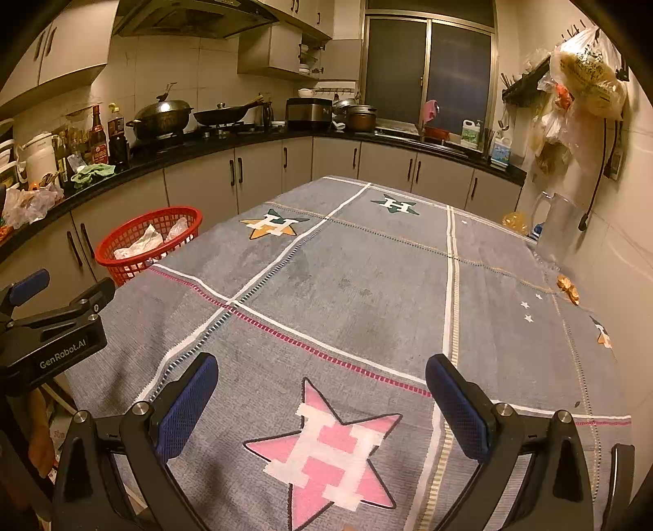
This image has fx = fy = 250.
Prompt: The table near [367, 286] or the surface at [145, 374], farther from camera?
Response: The table near [367, 286].

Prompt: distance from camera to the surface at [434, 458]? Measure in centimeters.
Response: 12.5 centimeters.

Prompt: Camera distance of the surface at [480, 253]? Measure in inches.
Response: 14.4 inches.

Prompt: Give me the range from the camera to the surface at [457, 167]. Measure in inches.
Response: 48.3 inches.

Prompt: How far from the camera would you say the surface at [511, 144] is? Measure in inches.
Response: 47.4 inches.

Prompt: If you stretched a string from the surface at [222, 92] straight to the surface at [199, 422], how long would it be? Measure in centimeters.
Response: 187.0 centimeters.

